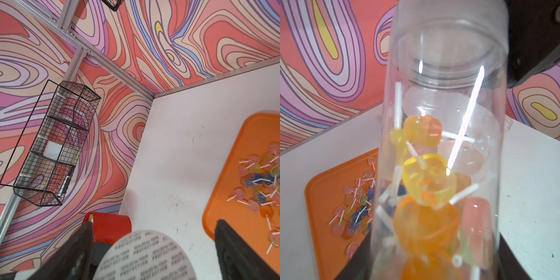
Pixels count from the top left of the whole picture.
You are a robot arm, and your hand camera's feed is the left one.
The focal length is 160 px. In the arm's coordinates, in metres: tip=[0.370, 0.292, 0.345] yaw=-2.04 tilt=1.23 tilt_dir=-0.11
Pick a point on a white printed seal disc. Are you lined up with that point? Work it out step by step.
White printed seal disc: at (145, 257)
Going straight down, the gripper lands at: (156, 229)
Offset right in the picture ≈ 0.003 m
Offset up in the picture ≈ -0.013 m
Picture right, in the arm's axes = (cos(yaw), sin(yaw)) = (cos(-2.04), sin(-2.04)) = (-0.452, -0.892)
Picture up, in the arm's axes = (-sin(yaw), cos(yaw)) = (0.892, -0.452)
Move = offset right × picture right + offset up × picture up = 0.003 × (-0.452, -0.892) + (-0.013) × (0.892, -0.452) = (-0.013, 0.003) m
New position = tip + move = (0.370, 0.292) + (-0.013, 0.003) = (0.357, 0.295) m
Length of the move = √((-0.013)² + 0.003²) = 0.013 m
Lined up (within 0.02 m)? 0.013 < 0.02, so yes
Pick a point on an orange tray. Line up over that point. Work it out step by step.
Orange tray: at (254, 131)
Going straight down, the gripper lands at: (156, 229)
Offset right in the picture ≈ 0.034 m
Offset up in the picture ≈ 0.229 m
Picture right, in the arm's axes = (cos(yaw), sin(yaw)) = (cos(-2.04), sin(-2.04)) = (-0.452, -0.892)
Picture up, in the arm's axes = (-sin(yaw), cos(yaw)) = (0.892, -0.452)
Move = offset right × picture right + offset up × picture up = 0.034 × (-0.452, -0.892) + 0.229 × (0.892, -0.452) = (0.189, -0.134) m
New position = tip + move = (0.370, 0.292) + (0.189, -0.134) = (0.559, 0.158) m
Length of the move = √(0.189² + (-0.134)²) = 0.232 m
Lined up before the move (within 0.02 m)? 0.232 ≥ 0.02, so no
